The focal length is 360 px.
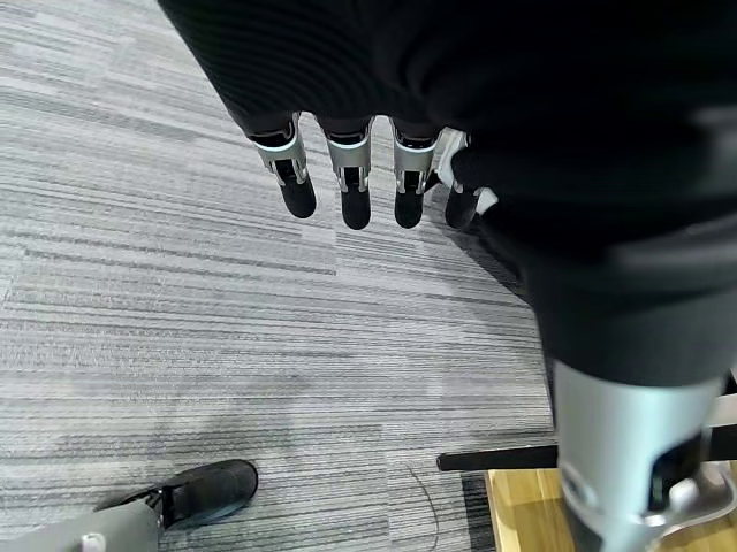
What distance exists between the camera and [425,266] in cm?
76.2

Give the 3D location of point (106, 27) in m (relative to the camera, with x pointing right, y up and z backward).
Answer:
(-0.563, 0.567, -0.745)

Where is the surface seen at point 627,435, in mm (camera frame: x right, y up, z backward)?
(47, -26, -68)

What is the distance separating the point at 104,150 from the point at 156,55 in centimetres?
28.8

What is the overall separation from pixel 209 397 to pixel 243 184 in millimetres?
399

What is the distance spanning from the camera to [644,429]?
6.6 centimetres

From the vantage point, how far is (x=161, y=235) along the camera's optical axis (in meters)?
0.593

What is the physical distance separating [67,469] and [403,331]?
50.9cm

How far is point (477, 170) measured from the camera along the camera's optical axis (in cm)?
6.6

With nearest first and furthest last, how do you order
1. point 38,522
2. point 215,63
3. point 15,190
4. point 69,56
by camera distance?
point 215,63 → point 38,522 → point 15,190 → point 69,56

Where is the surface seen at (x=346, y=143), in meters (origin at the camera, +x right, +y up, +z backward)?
(-0.013, 0.065, -0.151)

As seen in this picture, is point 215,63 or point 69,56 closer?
point 215,63

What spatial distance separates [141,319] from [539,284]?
1.966 ft

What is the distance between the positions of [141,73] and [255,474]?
2.599ft

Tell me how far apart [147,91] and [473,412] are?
87.8cm

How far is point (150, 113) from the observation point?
689 millimetres

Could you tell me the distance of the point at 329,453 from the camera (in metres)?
0.545

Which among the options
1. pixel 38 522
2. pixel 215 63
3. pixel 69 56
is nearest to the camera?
pixel 215 63

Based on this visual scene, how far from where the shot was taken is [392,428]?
589mm

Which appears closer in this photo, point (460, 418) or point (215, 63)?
point (215, 63)

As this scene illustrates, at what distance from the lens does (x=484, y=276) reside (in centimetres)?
80.9

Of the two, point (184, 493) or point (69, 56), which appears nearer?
point (184, 493)

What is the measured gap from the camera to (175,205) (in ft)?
2.049
